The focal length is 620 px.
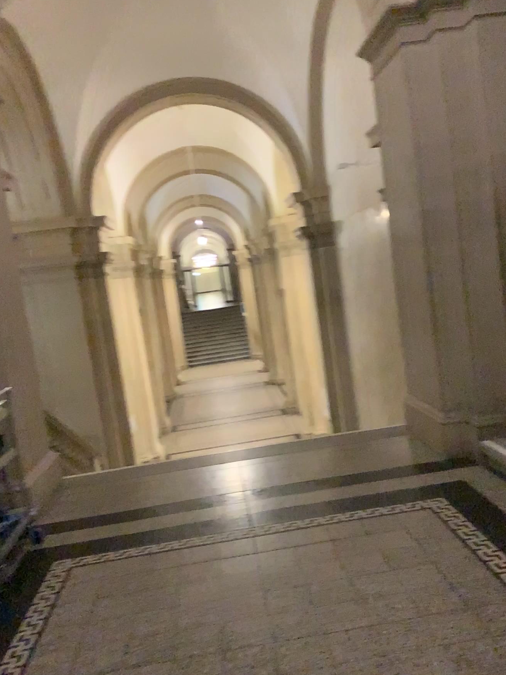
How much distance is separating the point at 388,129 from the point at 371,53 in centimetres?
57

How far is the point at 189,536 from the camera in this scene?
140 inches

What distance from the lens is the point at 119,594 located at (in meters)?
2.99

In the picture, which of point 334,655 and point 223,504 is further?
point 223,504

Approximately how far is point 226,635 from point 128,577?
2.68 ft

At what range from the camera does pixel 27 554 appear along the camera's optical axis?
3.62 meters

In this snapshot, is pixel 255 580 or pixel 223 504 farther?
pixel 223 504

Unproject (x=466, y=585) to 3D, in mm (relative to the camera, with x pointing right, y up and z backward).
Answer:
(918, -1065, -2651)

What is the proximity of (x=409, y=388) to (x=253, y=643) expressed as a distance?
2.77 metres

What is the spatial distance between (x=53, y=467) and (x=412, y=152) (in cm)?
342

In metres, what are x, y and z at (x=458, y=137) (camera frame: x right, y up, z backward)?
(1.32, 1.28, -3.94)

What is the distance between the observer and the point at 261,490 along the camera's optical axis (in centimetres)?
414

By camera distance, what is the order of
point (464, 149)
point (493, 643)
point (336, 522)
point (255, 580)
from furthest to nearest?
point (464, 149) > point (336, 522) > point (255, 580) > point (493, 643)

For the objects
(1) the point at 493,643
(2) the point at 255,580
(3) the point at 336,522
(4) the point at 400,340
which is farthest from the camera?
(4) the point at 400,340

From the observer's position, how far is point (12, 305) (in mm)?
4305

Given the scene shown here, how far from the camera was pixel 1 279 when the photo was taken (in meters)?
4.14

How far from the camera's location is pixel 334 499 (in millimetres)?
3819

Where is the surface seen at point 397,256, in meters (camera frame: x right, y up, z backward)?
(1.06, 0.59, -4.49)

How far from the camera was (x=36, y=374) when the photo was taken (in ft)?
15.6

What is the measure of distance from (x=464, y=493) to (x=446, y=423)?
837mm

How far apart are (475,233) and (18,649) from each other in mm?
3410

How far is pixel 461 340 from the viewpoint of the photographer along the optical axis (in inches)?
164
